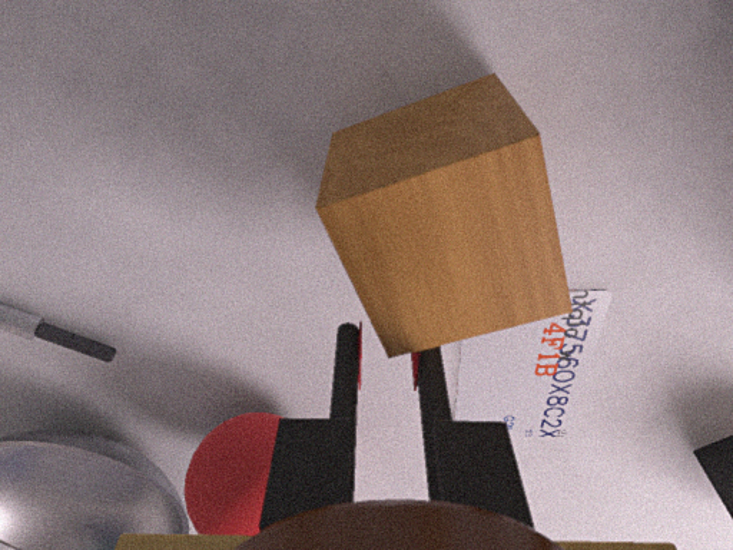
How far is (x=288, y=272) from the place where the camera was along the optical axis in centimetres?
18.4

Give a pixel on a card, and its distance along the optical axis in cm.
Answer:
(531, 370), 20.9 cm

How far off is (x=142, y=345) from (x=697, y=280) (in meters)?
0.218

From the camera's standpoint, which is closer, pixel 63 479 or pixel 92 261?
pixel 92 261

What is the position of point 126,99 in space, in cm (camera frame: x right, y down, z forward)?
(-7.2, -5.2, 14.9)

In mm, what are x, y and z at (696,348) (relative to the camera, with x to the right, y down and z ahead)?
(133, 30, 201)

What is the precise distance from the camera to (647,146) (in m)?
0.153

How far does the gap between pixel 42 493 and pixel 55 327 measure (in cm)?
12.5

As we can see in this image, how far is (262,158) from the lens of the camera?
158mm

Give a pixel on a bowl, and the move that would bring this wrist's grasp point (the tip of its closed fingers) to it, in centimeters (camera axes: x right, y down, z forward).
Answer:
[80, 491], offset (-15.9, 9.6, 11.0)

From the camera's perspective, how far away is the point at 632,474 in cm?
25.1

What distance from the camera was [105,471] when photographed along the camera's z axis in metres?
0.254

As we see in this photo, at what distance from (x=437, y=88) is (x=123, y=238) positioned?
11.9cm

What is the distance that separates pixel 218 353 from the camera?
209 millimetres

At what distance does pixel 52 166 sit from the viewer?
0.162m

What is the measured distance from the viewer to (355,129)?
0.480 feet

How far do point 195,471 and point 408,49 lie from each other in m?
0.170

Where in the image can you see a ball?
(231, 476)

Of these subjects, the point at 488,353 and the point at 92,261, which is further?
the point at 488,353

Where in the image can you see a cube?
(445, 218)

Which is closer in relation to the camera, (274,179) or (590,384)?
(274,179)

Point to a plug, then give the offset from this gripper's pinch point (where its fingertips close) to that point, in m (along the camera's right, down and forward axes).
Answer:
[50, 333], offset (-0.130, 0.003, 0.040)
